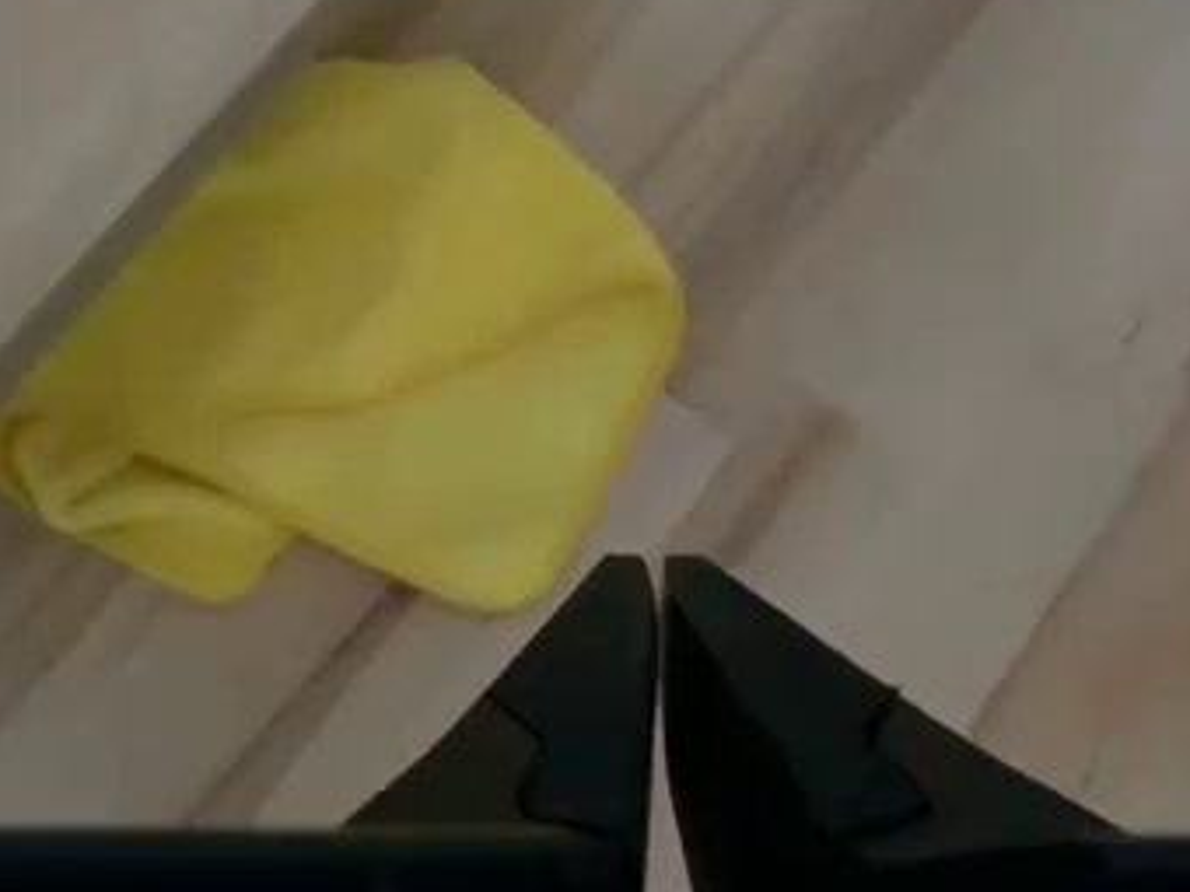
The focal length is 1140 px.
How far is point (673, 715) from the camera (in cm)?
9.1
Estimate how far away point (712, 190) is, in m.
0.337
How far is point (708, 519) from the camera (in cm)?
31.2
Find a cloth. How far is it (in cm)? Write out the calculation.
Location: (365, 369)
Edges: (190, 596), (574, 152)
Apparent size = √((574 − 190)² + (596 − 152)²) = 587 px
Physical size ≈ 16.6 cm
Depth = focal length × physical size ÷ apparent size = 1140 × 16.6 ÷ 587 = 32.2 cm
